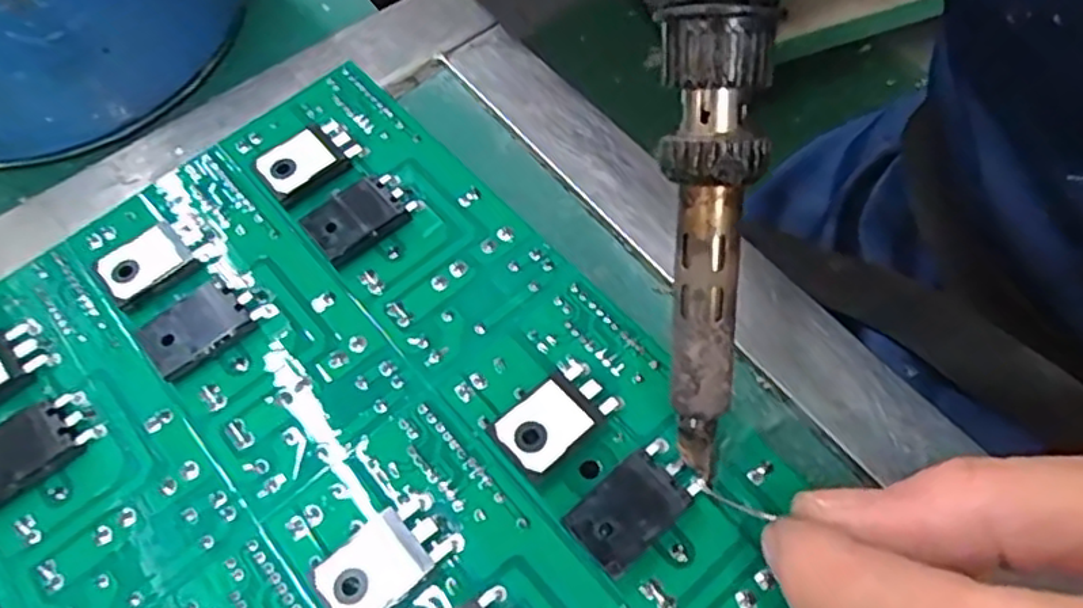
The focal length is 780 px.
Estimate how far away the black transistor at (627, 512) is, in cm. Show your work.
Edges: (587, 549), (669, 473)
Physical size ≈ 2.2 cm
Size in pixels = √((669 − 587)² + (549 − 473)²) = 112 px
Depth = focal length × physical size ÷ size in pixels = 780 × 2.2 ÷ 112 = 15.3 cm
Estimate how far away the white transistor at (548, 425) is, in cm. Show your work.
Edges: (510, 455), (595, 380)
Physical size ≈ 2.4 cm
Size in pixels = √((595 − 510)² + (455 − 380)²) = 113 px
Depth = focal length × physical size ÷ size in pixels = 780 × 2.4 ÷ 113 = 16.6 cm
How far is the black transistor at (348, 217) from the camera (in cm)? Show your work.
Edges: (317, 244), (391, 193)
Physical size ≈ 2.2 cm
Size in pixels = √((391 − 317)² + (244 − 193)²) = 90 px
Depth = focal length × physical size ÷ size in pixels = 780 × 2.2 ÷ 90 = 19.1 cm
